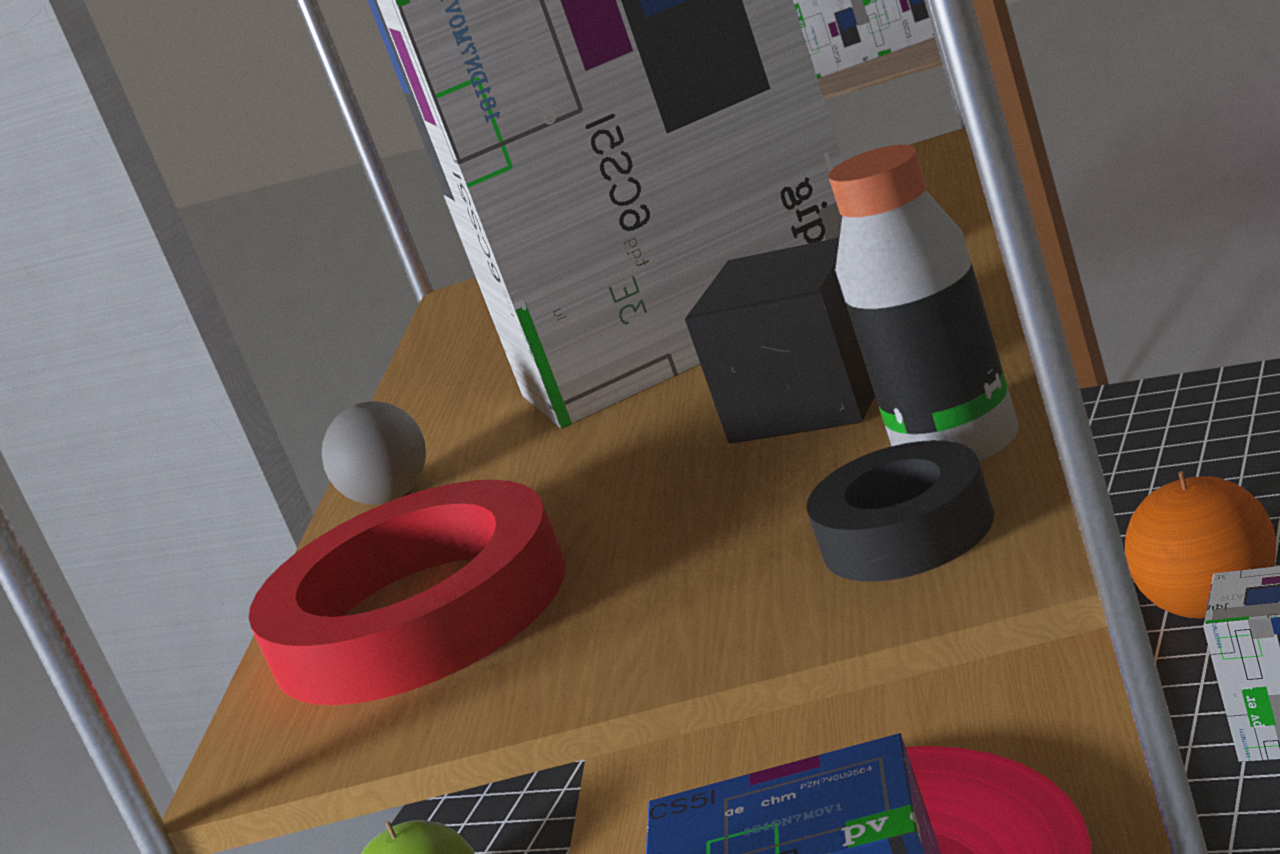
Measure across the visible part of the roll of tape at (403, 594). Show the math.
True span ≈ 10.8 cm
Edges: (265, 656), (552, 529)
Apparent span = sqrt((552 - 265)^2 + (656 - 529)^2) = 314 px
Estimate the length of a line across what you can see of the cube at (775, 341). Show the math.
True span ≈ 7.4 cm
Edges: (756, 254), (796, 432)
Apparent span = sqrt((796 - 756)^2 + (432 - 254)^2) = 182 px
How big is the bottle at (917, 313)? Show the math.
True span ≈ 10.2 cm
Edges: (869, 151), (956, 441)
Apparent span = sqrt((956 - 869)^2 + (441 - 151)^2) = 303 px
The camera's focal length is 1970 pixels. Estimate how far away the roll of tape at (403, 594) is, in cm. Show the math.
Depth = focal length * true span / apparent span = 1970 * 10.8 / 314 = 67.8 cm
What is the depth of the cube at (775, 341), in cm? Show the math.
Depth = focal length * true span / apparent span = 1970 * 7.4 / 182 = 80.1 cm
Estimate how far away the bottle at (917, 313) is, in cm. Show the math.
Depth = focal length * true span / apparent span = 1970 * 10.2 / 303 = 66.3 cm
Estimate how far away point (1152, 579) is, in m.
1.059
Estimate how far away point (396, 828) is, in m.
1.041
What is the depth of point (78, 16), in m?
2.116
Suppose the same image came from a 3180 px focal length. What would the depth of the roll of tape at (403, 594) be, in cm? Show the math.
Depth = focal length * true span / apparent span = 3180 * 10.8 / 314 = 109.4 cm
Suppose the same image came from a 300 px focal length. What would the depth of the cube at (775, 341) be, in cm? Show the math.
Depth = focal length * true span / apparent span = 300 * 7.4 / 182 = 12.2 cm
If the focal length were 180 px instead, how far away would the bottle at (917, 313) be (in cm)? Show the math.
Depth = focal length * true span / apparent span = 180 * 10.2 / 303 = 6.1 cm
